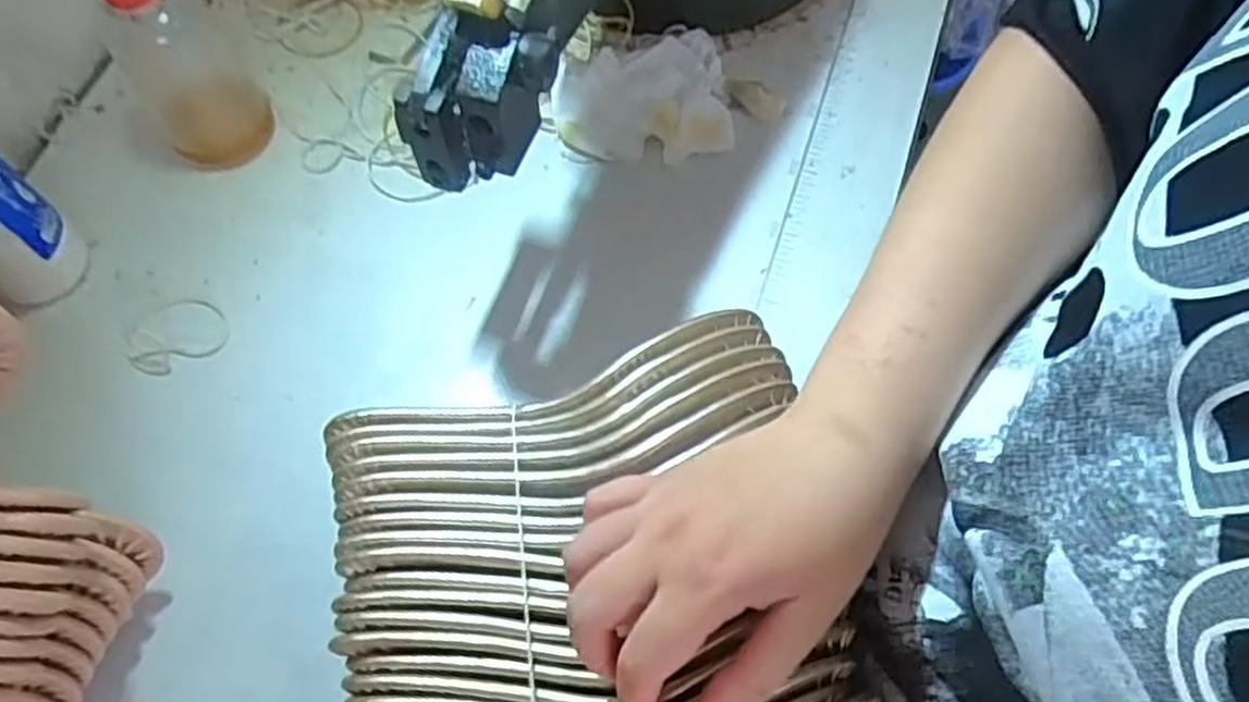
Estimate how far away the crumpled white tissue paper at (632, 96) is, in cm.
51.7
